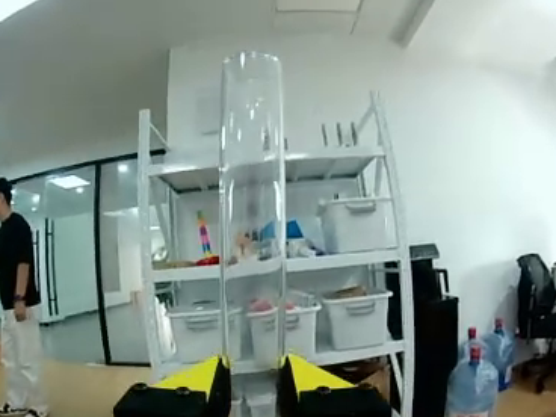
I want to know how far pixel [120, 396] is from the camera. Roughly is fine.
2.0 m.
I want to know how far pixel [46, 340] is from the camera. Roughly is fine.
3.0 m.
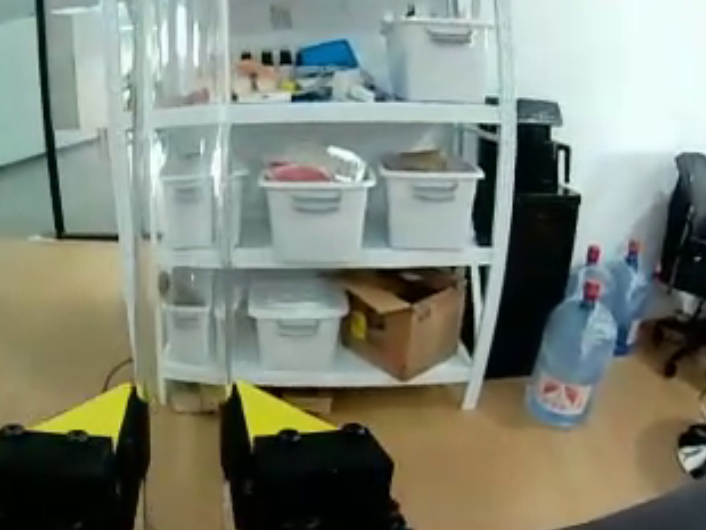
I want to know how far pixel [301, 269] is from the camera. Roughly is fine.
1.7 m.
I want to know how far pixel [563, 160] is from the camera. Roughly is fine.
1.7 m.
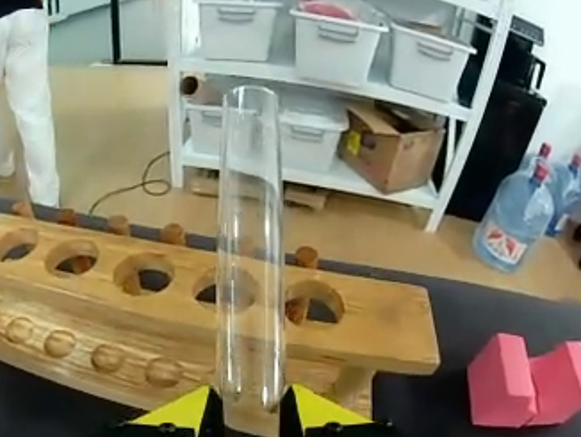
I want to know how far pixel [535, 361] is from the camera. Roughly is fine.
0.2 m.
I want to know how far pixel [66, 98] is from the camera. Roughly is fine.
2.3 m.
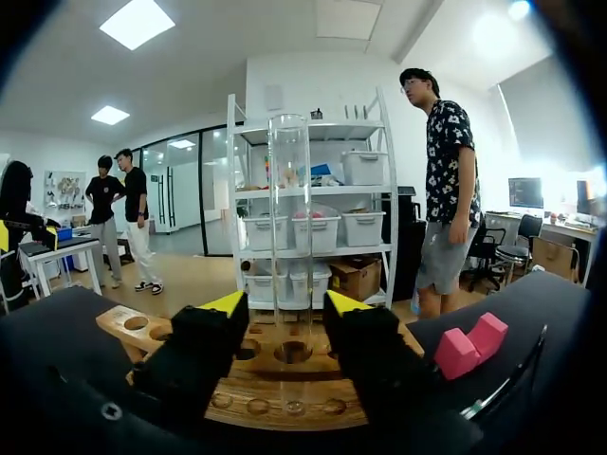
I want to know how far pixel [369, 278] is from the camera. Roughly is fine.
1.3 m.
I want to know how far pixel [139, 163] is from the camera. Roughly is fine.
3.5 m.
